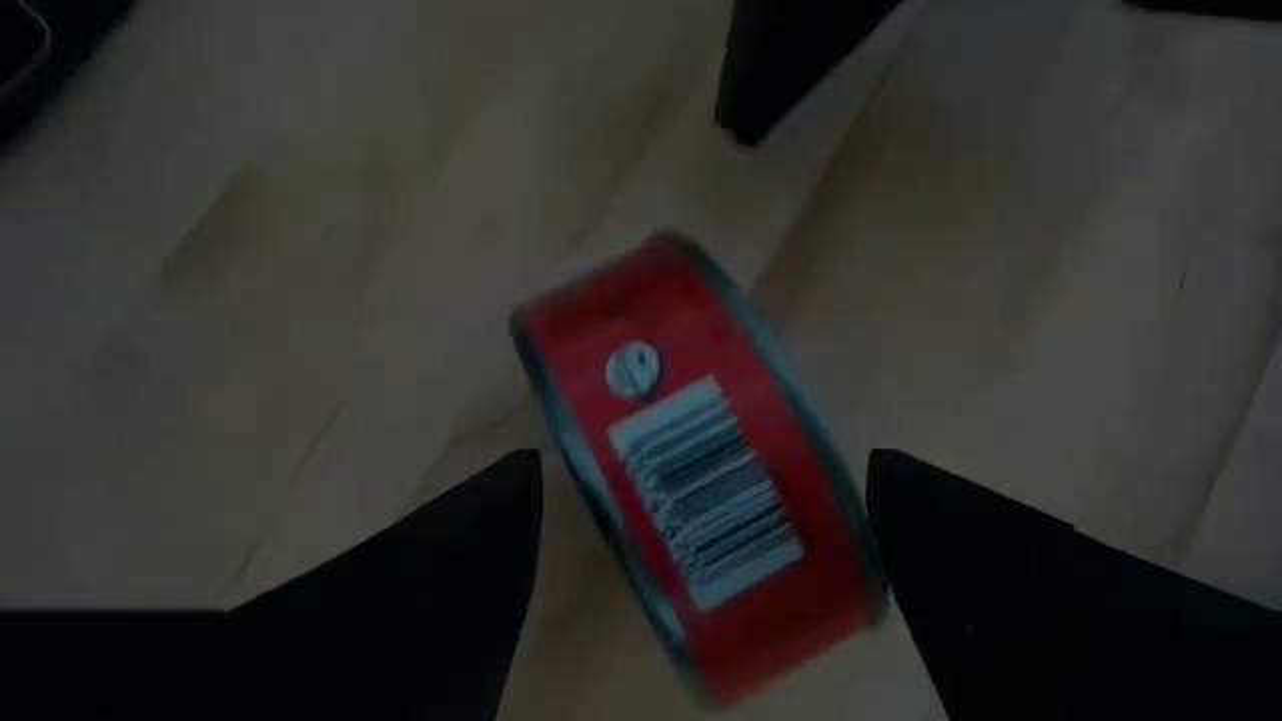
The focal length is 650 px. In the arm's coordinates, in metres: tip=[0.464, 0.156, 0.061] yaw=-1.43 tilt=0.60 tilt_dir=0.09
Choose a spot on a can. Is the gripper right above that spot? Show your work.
Can: pixel (710, 473)
Going straight down, the gripper lands at: (708, 473)
Gap right in the image ≈ -0.001 m
Gap up in the image ≈ -0.001 m
Image right, in the arm's axes = (cos(yaw), sin(yaw)) = (cos(-1.43), sin(-1.43)) = (0.140, -0.990)
Image up, in the arm's axes = (-sin(yaw), cos(yaw)) = (0.990, 0.140)
Move = gap right * image right + gap up * image up = -0.001 * (0.140, -0.990) + (-0.001) * (0.990, 0.140) = (-0.001, 0.001) m
Goal = tip + move = (0.464, 0.156) + (-0.001, 0.001) = (0.463, 0.157) m
Length of the move = sqrt((-0.001)^2 + 0.001^2) = 0.001 m
Lined up (within 0.02 m)? 0.001 < 0.02, so yes
